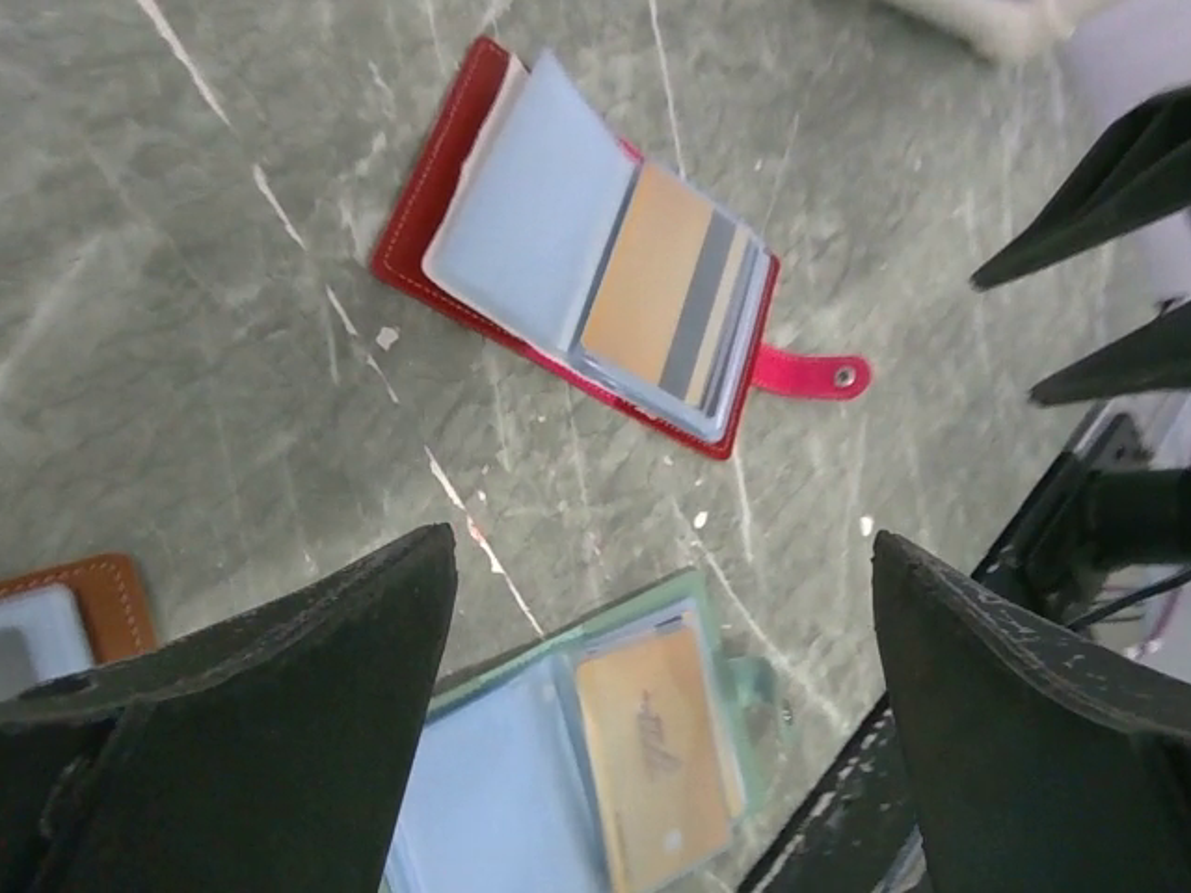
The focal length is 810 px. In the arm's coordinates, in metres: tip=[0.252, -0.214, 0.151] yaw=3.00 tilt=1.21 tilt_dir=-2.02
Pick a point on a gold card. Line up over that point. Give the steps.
Gold card: pixel (659, 780)
Going straight down, the gripper lands at: (403, 574)
Offset right in the picture ≈ 0.099 m
Offset up in the picture ≈ -0.071 m
Picture right, in the arm's axes = (cos(yaw), sin(yaw)) = (cos(3.00), sin(3.00)) = (-0.990, 0.141)
Picture up, in the arm's axes = (-sin(yaw), cos(yaw)) = (-0.141, -0.990)
Move = offset right · picture right + offset up · picture up = 0.099 · (-0.990, 0.141) + (-0.071) · (-0.141, -0.990) = (-0.088, 0.084) m
Target = tip + move = (0.252, -0.214) + (-0.088, 0.084) = (0.164, -0.130) m
Length of the move = √((-0.088)² + 0.084²) = 0.122 m
Already lined up (within 0.02 m)? 0.122 ≥ 0.02, so no
